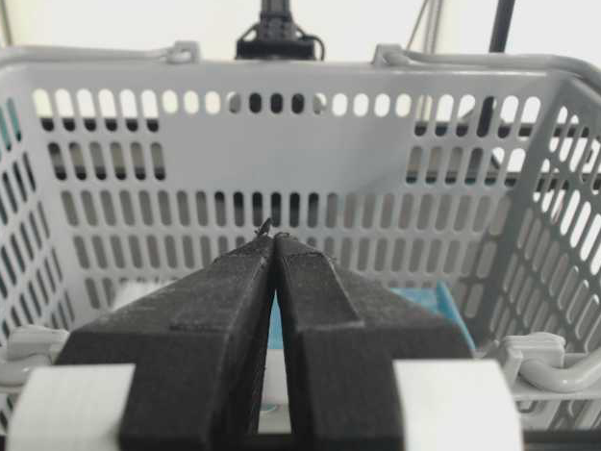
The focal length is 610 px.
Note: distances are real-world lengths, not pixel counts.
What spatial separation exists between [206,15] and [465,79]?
669 mm

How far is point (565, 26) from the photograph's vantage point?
3.448 feet

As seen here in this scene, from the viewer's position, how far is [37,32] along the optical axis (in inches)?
37.98

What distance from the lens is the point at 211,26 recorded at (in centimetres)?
96.6

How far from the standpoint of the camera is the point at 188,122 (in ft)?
1.342

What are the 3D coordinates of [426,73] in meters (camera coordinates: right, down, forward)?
(0.078, -0.094, 0.380)

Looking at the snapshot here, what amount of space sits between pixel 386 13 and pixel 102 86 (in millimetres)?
694

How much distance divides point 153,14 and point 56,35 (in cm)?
16.3

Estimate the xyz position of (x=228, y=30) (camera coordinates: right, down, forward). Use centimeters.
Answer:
(-11.5, -31.1, 96.9)

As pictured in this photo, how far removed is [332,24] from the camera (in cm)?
97.8

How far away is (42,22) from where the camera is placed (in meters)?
0.957

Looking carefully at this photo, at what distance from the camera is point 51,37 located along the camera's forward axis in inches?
38.27

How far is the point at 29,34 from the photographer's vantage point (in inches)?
38.05

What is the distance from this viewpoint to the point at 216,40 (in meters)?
0.979

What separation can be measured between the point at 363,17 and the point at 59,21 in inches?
19.01

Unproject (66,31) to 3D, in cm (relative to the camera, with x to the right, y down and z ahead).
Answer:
(-37.4, -31.1, 96.7)
